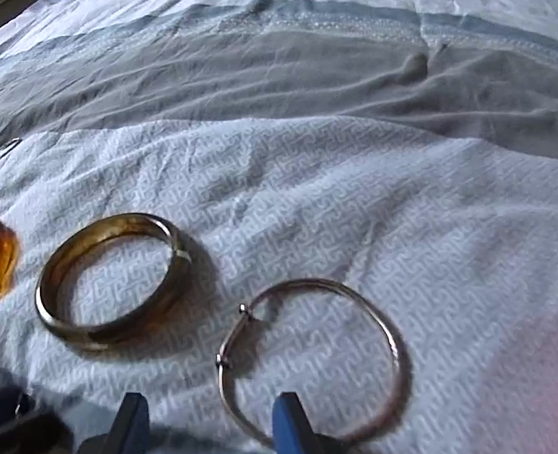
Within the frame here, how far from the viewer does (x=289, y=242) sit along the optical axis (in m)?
0.178

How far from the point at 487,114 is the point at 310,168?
0.131m

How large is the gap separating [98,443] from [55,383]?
0.075 meters

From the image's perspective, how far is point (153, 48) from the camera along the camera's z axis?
0.360m

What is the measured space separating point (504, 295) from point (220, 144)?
0.168 metres

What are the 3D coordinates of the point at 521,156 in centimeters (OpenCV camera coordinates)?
(14.3, -4.7, 20.3)

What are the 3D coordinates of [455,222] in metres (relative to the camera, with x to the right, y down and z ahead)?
(0.083, -0.005, 0.176)

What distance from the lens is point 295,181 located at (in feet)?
0.661

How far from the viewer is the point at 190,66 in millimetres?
310

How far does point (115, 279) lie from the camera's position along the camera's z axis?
0.171 metres

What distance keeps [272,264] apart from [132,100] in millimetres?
196

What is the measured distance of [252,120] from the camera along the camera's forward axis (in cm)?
24.1

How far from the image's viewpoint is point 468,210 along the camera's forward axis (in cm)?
18.1

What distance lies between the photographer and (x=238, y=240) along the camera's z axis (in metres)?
0.180

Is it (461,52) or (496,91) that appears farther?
(461,52)

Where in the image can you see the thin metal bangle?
(312, 360)

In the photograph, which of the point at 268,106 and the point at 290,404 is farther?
the point at 268,106

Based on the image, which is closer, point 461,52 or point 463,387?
point 463,387
